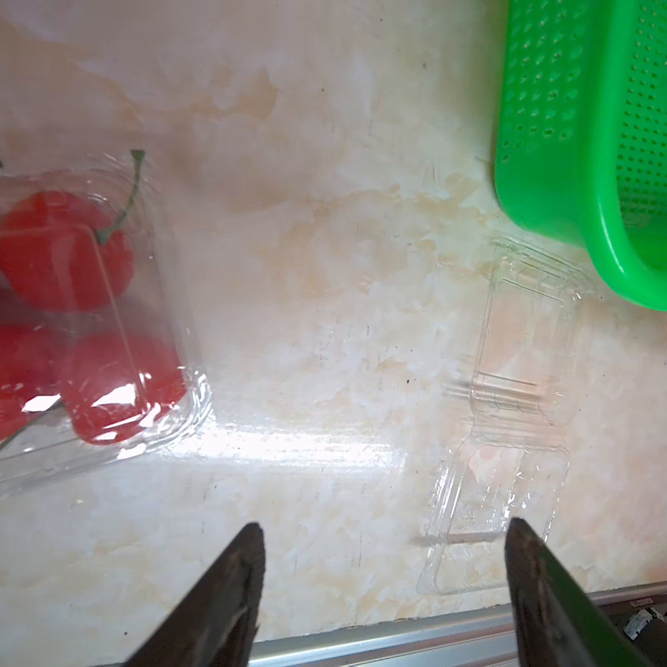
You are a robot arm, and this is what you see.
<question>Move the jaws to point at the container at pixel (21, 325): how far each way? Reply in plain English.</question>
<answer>The offset is 12.2 cm left and 3.2 cm up.</answer>
